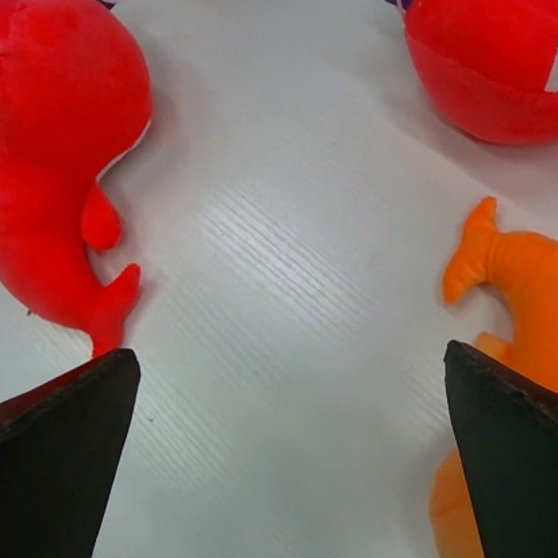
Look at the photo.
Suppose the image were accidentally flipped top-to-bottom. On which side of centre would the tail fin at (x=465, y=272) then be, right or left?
right
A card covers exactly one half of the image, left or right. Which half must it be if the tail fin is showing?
left
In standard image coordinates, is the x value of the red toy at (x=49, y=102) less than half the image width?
yes
